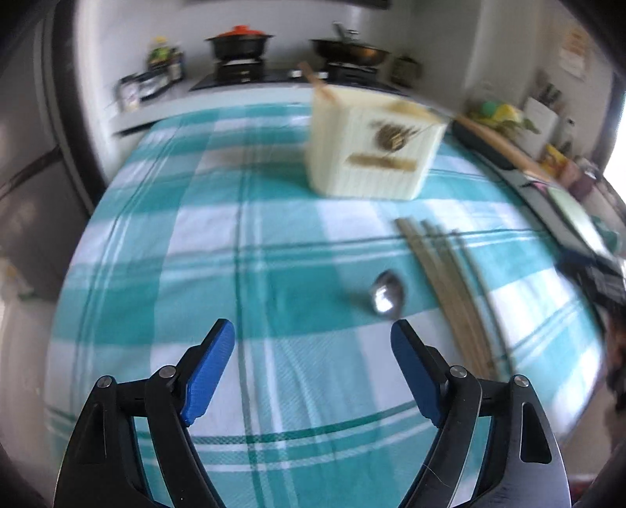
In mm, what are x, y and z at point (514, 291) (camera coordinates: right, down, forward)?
(277, 45, 241)

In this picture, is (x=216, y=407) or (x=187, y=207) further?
(x=187, y=207)

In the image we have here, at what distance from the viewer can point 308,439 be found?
0.451 ft

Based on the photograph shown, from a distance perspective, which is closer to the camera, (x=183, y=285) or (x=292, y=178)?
(x=183, y=285)

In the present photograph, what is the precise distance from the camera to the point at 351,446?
0.135 metres

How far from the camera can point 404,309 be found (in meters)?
0.216

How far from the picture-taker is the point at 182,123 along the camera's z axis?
0.478 m

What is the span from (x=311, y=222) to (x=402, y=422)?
0.227 m

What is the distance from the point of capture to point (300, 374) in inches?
6.71

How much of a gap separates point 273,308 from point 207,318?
58 millimetres

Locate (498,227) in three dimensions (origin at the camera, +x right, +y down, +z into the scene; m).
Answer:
(0.327, -0.055, 0.327)

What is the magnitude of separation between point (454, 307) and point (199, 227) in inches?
11.65

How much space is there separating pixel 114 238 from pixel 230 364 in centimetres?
22.8

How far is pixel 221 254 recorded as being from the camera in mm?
236

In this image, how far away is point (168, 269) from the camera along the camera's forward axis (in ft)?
0.712

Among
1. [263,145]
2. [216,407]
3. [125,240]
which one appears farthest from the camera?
[263,145]

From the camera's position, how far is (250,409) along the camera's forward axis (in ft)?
0.486

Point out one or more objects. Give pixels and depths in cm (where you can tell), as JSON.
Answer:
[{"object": "wooden board", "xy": [505, 147], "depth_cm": 45.1}, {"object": "cream utensil holder", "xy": [372, 145], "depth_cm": 25.4}, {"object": "black pot", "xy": [239, 41]}, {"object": "metal spoon", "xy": [387, 293], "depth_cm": 20.8}, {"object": "teal checked tablecloth", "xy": [235, 242], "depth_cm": 24.8}, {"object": "wok", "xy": [352, 49]}]
